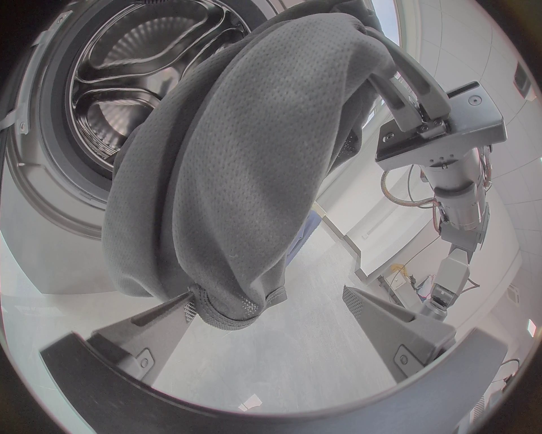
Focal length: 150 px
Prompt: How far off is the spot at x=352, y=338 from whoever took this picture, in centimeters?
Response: Estimated at 66.4 centimeters.

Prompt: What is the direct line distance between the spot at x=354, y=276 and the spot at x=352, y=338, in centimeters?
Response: Approximately 88.7 centimeters.

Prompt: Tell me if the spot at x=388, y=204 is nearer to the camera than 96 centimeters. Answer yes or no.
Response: no

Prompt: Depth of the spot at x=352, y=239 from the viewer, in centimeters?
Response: Roughly 226.6 centimeters.

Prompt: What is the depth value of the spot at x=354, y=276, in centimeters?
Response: About 143.2 centimeters.

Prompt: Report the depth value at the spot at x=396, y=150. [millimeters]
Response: Its depth is about 86 millimeters.

